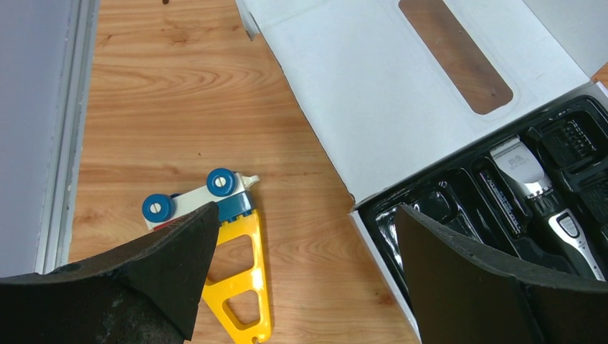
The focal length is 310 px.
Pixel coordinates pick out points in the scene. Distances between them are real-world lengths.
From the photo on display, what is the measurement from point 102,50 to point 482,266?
18.29 inches

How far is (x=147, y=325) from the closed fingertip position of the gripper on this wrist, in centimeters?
8.2

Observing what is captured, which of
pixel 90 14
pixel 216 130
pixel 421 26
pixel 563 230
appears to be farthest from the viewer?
pixel 90 14

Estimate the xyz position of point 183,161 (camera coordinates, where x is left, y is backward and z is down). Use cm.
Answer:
(14.5, -35.4, -1.6)

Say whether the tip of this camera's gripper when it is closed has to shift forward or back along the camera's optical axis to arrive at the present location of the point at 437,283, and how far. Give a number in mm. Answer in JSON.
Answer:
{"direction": "back", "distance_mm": 47}

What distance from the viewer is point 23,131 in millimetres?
374

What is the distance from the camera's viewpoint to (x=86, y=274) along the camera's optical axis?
0.221ft

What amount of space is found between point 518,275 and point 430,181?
239mm

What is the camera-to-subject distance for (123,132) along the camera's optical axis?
1.188 ft

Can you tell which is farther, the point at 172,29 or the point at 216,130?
the point at 172,29

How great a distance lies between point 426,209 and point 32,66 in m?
0.503

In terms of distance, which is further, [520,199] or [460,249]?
[520,199]

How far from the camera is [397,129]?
291mm

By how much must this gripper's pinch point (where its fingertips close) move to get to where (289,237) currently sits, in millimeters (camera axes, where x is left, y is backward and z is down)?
(21, -185, 50)

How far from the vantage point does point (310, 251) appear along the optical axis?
33.1cm

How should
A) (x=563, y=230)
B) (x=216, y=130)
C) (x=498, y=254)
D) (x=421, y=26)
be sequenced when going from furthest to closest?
1. (x=216, y=130)
2. (x=421, y=26)
3. (x=563, y=230)
4. (x=498, y=254)

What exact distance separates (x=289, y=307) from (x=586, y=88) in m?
0.365

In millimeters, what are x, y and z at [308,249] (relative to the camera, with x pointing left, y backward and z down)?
(1, -331, 80)

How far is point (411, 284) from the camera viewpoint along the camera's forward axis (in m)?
0.126

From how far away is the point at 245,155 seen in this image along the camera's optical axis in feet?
1.158

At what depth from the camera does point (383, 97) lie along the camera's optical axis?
0.982ft

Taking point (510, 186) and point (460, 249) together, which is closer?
point (460, 249)

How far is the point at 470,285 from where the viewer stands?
0.082m

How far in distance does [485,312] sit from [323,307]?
0.878ft

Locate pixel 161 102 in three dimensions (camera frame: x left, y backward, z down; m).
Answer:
(0.176, -0.368, -0.086)

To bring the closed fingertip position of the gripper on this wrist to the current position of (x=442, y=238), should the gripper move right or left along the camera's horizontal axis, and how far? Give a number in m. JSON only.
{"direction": "right", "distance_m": 0.045}

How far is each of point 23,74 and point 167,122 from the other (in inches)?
7.60
